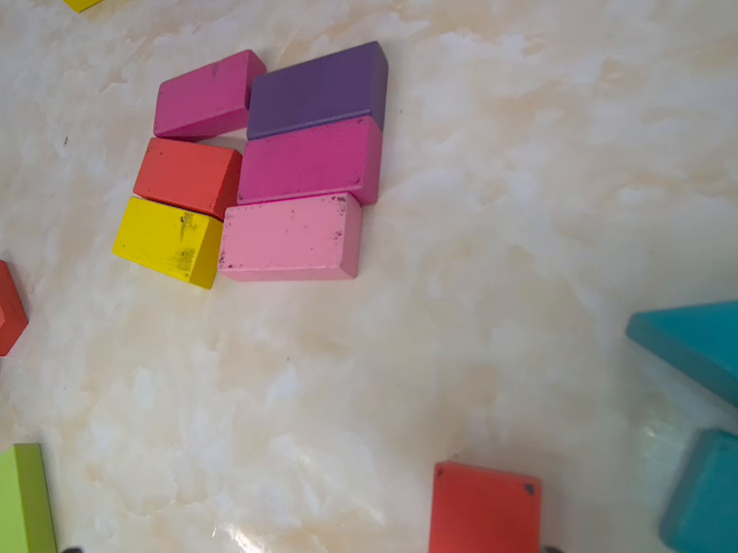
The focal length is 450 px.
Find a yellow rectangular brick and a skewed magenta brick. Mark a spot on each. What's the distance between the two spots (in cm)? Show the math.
Yellow rectangular brick: pixel (168, 240), depth ≈ 21.6 cm
Skewed magenta brick: pixel (204, 99), depth ≈ 22.2 cm
Gap in the image plane ≈ 6.7 cm
Depth gap = 22.2 - 21.6 = 0.6 cm
Straight-line distance = sqrt(gap in the image plane^2 + depth gap^2) = sqrt(6.7^2 + 0.6^2) = 6.7 cm
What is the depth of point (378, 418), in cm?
16.5
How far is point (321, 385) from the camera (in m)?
0.18
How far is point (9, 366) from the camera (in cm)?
28.8
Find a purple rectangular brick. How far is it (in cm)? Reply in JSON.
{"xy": [330, 89], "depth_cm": 18.4}
